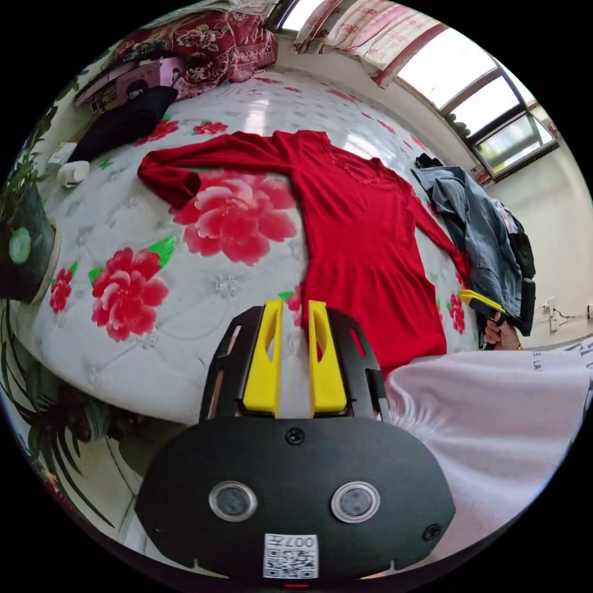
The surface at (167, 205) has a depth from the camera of 20.0 cm.
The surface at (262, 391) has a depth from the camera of 6.5 cm.
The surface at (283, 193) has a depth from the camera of 27.2 cm.
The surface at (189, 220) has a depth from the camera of 21.1 cm.
